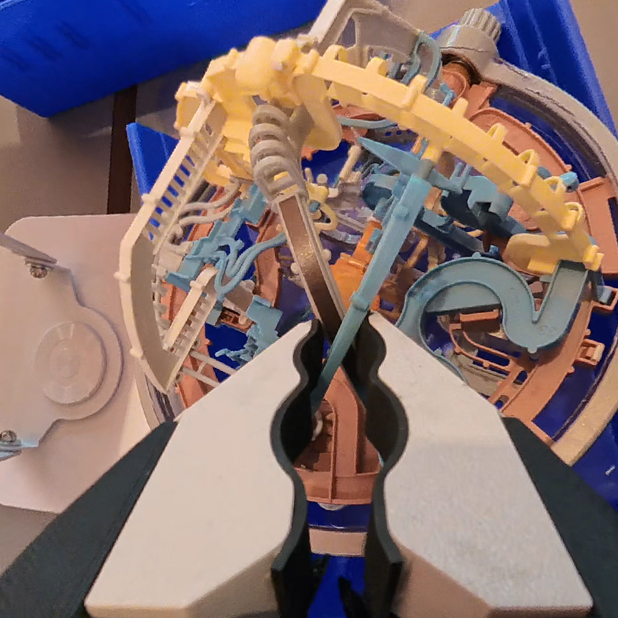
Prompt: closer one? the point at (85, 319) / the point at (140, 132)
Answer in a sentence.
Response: The point at (140, 132) is in front.

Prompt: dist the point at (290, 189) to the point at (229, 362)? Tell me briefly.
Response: Around 3 in.

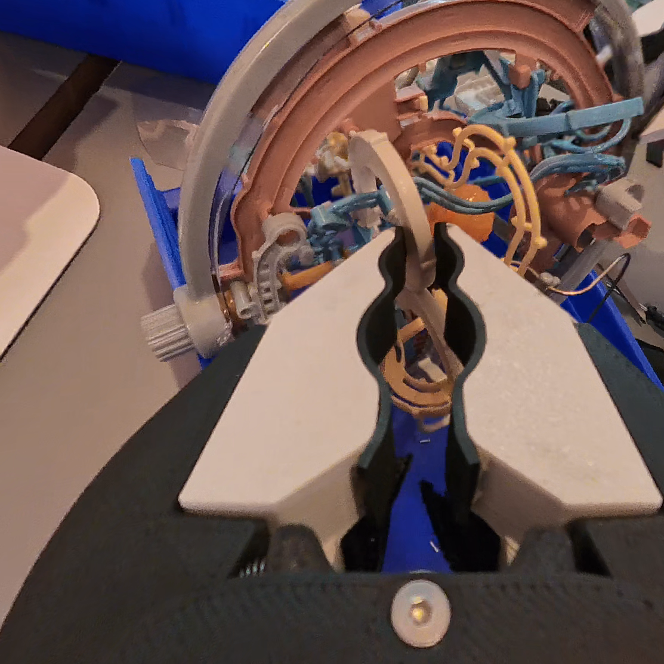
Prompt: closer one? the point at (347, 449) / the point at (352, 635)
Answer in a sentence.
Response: The point at (352, 635) is in front.

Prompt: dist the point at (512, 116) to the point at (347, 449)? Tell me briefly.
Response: Around 6 in.

